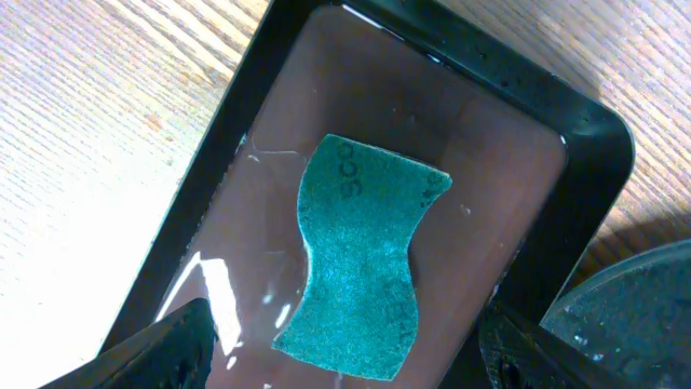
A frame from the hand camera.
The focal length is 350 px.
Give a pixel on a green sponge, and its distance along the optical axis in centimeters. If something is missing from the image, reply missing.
x=356, y=254, 18 centimetres
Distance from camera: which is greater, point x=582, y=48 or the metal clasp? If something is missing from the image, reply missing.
missing
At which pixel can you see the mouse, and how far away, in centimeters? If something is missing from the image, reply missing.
missing
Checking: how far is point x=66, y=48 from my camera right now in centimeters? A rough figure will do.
Approximately 18 centimetres.
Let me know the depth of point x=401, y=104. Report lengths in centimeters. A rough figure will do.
It's roughly 20 centimetres from the lens.
